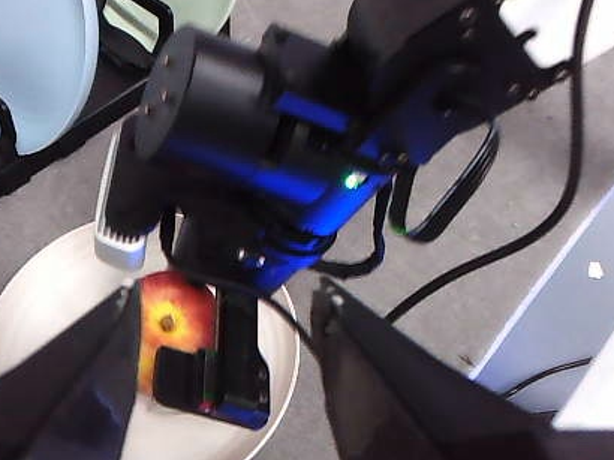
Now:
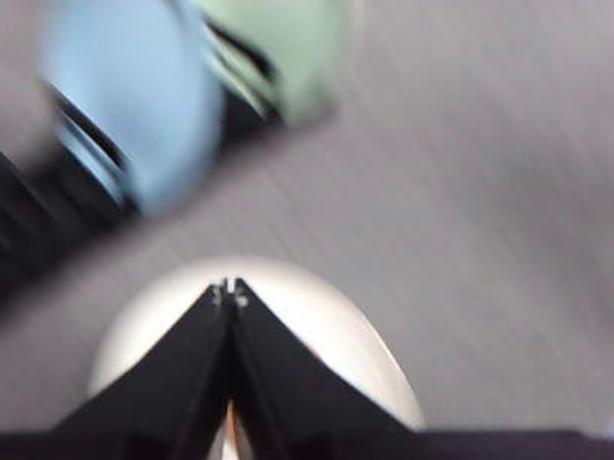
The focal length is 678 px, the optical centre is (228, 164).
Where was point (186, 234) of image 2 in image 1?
[79, 185]
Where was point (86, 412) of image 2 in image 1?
on the gripper
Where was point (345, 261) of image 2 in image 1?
hidden
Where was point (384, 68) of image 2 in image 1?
[283, 9]
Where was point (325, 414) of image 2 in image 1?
on the gripper
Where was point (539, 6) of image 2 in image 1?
out of view
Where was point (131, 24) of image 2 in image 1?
out of view
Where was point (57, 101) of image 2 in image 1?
out of view
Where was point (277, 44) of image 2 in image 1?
out of view
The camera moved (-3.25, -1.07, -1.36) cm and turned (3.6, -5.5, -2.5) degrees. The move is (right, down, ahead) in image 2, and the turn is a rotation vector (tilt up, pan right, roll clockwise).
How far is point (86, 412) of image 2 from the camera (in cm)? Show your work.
In image 1: it moves with the camera, so can't triangulate
Estimated depth ≈ 8.4 cm
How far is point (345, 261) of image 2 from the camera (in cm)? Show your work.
In image 1: hidden, so can't triangulate
Estimated depth ≈ 53.7 cm
